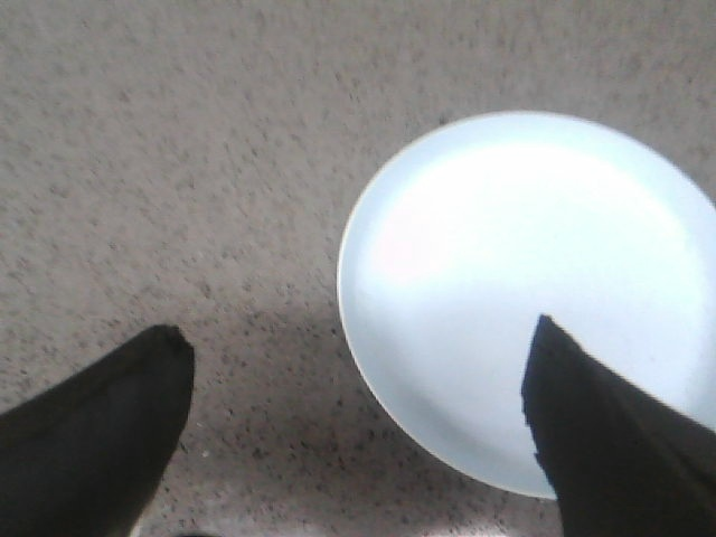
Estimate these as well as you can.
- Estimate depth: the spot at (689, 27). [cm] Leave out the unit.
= 33.1
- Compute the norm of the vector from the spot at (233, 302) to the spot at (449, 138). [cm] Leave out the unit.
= 13.6
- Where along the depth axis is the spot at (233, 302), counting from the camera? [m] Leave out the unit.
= 0.264
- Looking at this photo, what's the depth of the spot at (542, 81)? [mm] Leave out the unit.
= 316
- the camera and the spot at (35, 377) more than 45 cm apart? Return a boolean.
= false
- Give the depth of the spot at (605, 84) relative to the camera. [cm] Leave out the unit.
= 31.4
